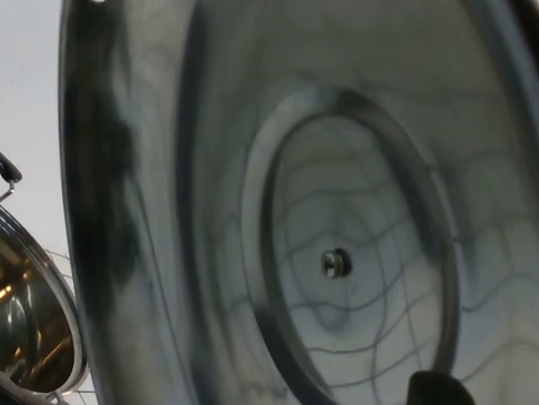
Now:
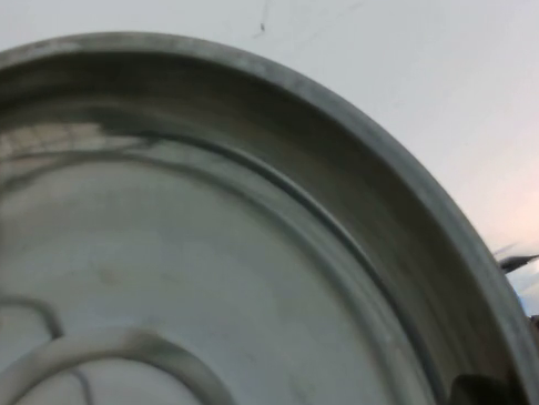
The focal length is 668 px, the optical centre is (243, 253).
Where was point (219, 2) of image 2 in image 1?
out of view
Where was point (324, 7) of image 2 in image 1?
out of view
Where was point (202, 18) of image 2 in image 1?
out of view
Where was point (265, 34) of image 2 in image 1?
out of view
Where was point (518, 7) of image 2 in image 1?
out of view
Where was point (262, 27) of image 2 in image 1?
out of view
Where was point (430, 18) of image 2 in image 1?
out of view
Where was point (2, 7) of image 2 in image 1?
out of view
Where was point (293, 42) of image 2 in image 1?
out of view
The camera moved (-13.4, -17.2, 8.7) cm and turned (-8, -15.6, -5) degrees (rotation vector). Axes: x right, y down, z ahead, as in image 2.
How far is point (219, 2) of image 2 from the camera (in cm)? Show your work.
Match in image 1: out of view, so can't triangulate
Depth ~ 39.0 cm
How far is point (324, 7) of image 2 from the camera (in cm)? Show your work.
Match in image 1: out of view, so can't triangulate
Depth ~ 41.8 cm
